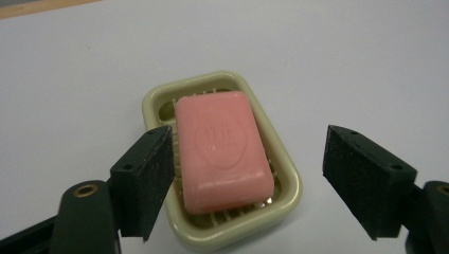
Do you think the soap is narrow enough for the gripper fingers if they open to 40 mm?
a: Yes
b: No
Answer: b: No
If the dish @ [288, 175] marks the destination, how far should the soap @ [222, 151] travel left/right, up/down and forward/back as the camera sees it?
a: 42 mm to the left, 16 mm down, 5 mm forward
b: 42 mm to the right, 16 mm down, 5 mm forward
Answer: b: 42 mm to the right, 16 mm down, 5 mm forward
